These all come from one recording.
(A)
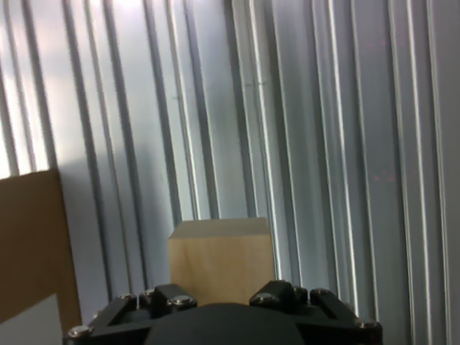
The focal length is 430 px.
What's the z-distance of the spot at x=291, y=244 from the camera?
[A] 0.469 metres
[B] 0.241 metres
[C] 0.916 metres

A

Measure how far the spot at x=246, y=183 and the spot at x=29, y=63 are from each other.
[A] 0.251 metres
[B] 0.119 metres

A

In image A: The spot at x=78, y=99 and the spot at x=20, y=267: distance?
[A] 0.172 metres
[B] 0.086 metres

A

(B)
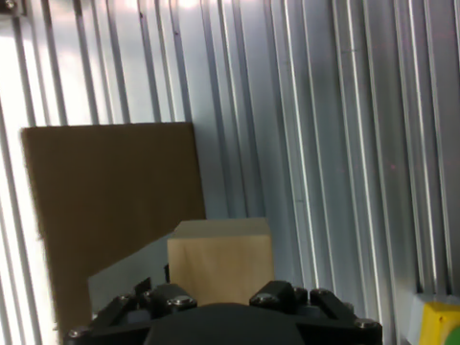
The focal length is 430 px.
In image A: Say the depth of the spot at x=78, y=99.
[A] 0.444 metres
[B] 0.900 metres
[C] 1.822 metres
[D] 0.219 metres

A

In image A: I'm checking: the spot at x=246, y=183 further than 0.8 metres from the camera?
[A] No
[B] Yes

A

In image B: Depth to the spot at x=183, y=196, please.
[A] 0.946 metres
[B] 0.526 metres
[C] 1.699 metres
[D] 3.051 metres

B

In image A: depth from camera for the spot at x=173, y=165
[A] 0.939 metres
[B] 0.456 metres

B

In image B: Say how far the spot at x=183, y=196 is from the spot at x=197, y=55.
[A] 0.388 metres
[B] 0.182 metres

B

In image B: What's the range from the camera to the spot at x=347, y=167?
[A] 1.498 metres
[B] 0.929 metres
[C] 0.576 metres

C

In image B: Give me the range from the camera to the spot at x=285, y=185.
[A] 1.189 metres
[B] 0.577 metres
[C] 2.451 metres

B

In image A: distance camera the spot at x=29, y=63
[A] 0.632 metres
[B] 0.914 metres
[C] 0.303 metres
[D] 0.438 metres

D

